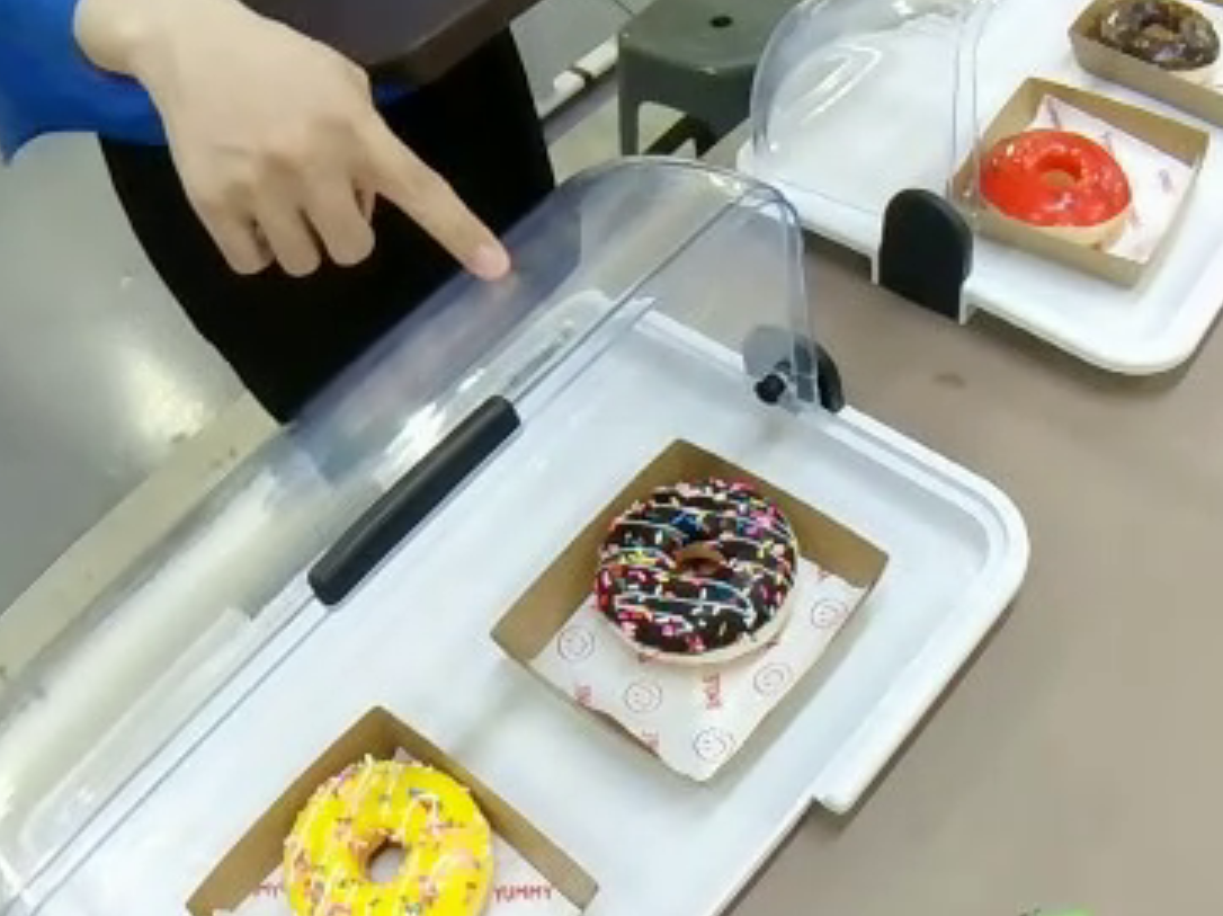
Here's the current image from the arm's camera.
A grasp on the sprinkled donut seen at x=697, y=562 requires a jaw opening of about 9 centimeters.
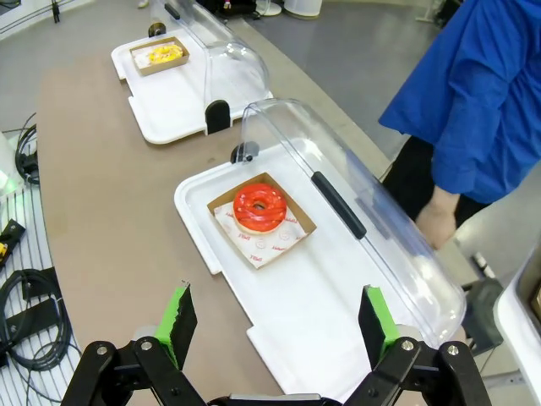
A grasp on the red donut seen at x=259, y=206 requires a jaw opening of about 9 centimeters.
